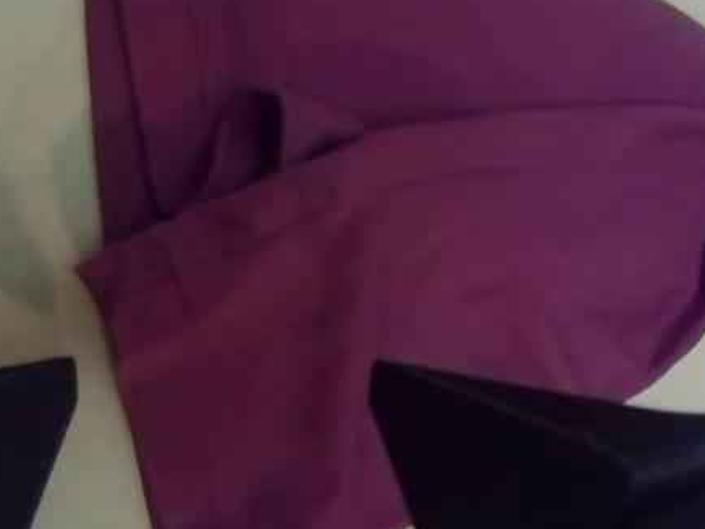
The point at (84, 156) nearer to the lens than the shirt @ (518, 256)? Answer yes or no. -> Yes
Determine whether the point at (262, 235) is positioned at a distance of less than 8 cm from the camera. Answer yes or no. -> No
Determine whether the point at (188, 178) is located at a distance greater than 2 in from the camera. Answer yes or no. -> Yes
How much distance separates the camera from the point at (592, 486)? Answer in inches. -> About 2.2 in
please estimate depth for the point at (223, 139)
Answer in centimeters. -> About 12.3 cm
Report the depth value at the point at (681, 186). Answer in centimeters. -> About 27.1 cm
